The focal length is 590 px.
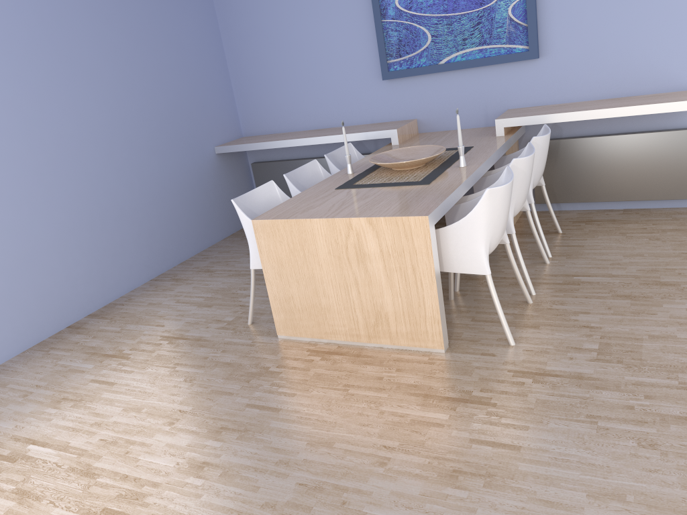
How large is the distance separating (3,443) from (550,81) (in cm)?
419

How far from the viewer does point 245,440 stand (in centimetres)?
255

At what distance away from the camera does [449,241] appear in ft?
9.52

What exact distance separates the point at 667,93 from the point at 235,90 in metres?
3.68

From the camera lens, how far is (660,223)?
414 cm

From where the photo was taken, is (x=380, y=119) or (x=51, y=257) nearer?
(x=51, y=257)

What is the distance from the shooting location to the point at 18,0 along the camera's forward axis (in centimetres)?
381

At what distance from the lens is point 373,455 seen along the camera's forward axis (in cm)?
232

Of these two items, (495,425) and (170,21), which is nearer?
(495,425)

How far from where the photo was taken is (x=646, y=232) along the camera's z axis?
4035mm

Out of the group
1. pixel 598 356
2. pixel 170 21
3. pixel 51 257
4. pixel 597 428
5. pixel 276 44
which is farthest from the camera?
pixel 276 44

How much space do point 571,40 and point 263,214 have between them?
2.67 m

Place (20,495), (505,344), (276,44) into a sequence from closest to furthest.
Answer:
1. (20,495)
2. (505,344)
3. (276,44)

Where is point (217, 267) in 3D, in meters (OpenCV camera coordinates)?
(-1.03, 0.08, 4.86)

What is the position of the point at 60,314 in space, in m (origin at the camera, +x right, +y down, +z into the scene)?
(-1.95, 0.40, 4.11)

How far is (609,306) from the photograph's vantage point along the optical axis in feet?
10.3

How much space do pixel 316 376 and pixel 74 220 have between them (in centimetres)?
232

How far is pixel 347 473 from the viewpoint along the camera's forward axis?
2.25 metres

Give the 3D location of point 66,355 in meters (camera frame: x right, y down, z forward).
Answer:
(-1.72, 0.61, 3.70)

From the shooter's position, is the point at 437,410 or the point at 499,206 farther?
the point at 499,206

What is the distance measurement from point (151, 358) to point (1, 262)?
1203 mm

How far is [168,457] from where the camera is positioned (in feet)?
8.30

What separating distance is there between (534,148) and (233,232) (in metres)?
3.19
